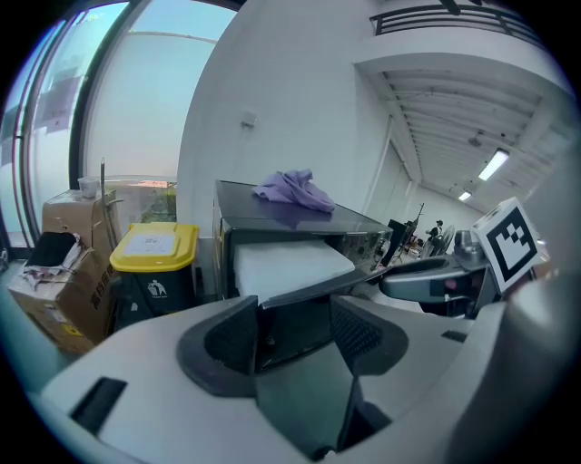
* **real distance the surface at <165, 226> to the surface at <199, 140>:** 51.1 cm.
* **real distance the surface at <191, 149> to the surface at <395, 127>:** 290.4 cm.
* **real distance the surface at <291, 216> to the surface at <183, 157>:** 78.2 cm.
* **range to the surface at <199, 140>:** 59.8 cm.
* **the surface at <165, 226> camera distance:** 56.7 cm.
